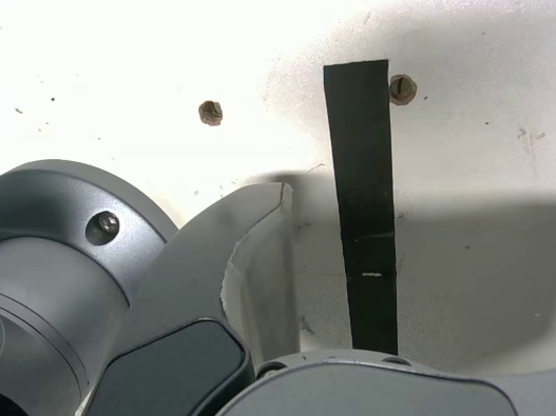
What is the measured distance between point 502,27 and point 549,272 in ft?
0.294

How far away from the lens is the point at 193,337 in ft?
0.232

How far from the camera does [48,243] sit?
0.154 meters

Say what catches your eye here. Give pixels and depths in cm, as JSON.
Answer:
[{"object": "black strip", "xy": [366, 205], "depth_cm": 15.1}]

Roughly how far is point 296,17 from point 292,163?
0.047m

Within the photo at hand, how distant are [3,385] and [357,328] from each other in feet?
0.424

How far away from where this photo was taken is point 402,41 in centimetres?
12.3

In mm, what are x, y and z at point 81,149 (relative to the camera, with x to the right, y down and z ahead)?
(-77, -23, 163)

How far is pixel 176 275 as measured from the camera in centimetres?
8.5

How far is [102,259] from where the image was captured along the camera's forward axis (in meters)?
0.158

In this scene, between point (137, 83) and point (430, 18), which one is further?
point (137, 83)

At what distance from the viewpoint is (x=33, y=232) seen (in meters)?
0.157

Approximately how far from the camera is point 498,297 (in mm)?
158

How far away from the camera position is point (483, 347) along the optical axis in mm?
171

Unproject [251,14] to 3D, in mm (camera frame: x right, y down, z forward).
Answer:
(-8, -59, 128)

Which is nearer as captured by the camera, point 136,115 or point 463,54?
point 463,54

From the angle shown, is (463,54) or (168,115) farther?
(168,115)

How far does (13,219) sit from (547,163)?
19.1 cm
